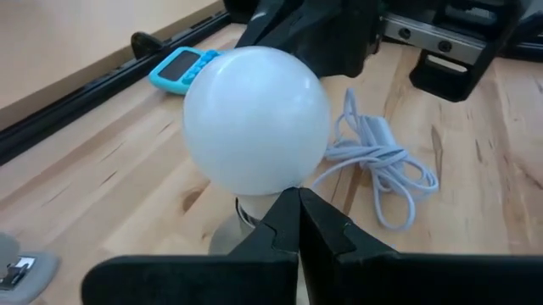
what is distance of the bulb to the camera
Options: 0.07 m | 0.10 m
0.10 m
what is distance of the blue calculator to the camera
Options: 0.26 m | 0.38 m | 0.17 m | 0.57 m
0.38 m
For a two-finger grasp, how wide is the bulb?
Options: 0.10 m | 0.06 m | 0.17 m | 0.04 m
0.06 m
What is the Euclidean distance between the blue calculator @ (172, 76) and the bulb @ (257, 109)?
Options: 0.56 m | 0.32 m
0.32 m
